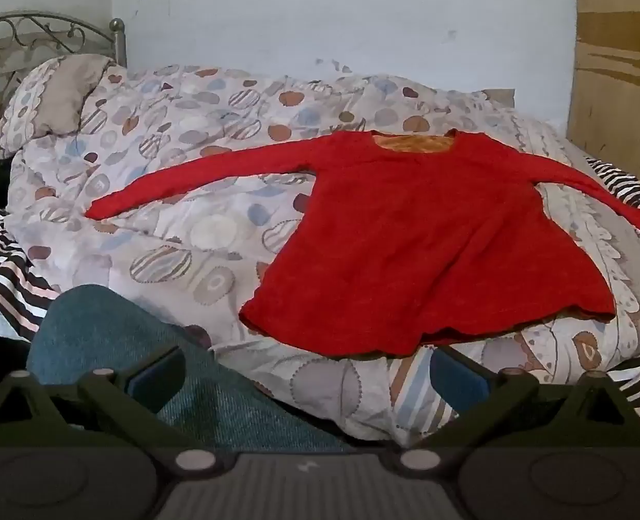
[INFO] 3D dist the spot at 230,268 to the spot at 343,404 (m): 0.190
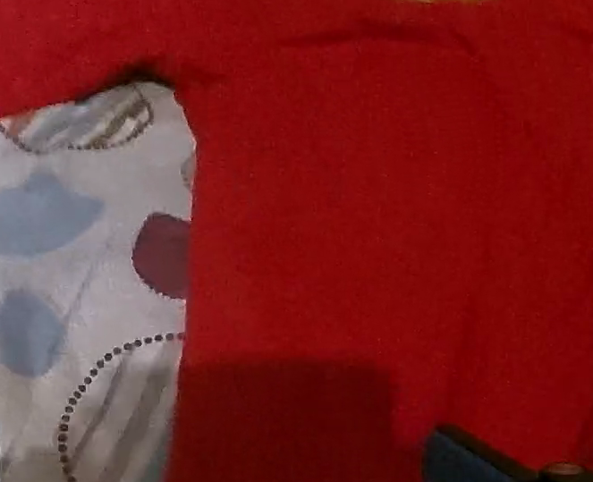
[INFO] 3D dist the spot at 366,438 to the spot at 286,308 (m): 0.057
